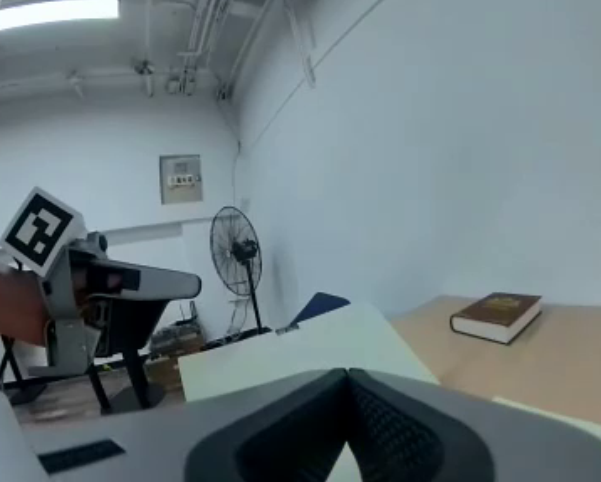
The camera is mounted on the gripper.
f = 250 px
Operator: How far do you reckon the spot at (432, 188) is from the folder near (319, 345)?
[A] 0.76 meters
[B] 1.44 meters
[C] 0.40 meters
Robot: A
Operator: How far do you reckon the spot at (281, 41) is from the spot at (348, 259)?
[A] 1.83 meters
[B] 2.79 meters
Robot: A
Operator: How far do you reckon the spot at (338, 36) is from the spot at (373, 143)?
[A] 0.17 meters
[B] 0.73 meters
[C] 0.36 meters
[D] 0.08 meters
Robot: B
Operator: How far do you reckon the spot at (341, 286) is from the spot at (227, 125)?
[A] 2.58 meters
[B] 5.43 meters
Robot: A
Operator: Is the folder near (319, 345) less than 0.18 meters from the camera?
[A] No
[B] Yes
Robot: A
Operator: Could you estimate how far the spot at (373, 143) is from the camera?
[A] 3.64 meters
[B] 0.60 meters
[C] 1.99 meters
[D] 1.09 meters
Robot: D
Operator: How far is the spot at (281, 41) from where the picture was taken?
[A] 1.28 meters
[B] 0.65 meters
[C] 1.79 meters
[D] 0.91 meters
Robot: C
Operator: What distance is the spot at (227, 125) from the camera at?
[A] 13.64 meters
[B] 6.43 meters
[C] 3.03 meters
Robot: C
